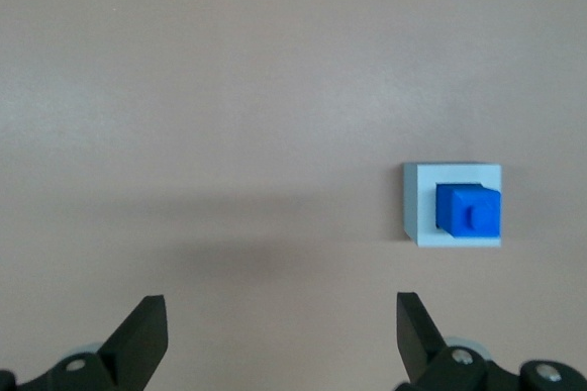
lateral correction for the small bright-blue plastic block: Right.
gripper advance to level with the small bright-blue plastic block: 220 millimeters.
